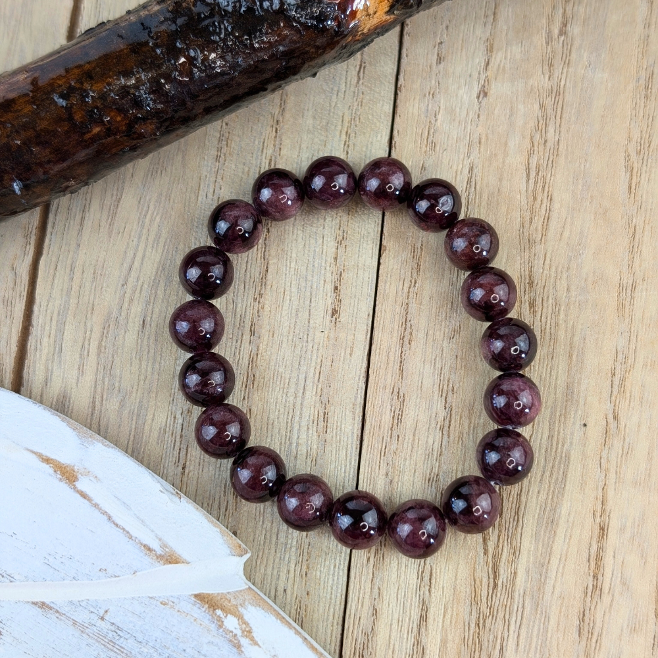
> Give me the depth of the beaded bracelet seen at 475,298.
171 millimeters
> How much is the width of the beaded bracelet seen at 475,298?
62 millimeters
> the dark red bead seen at 417,528 how wide
10 millimeters
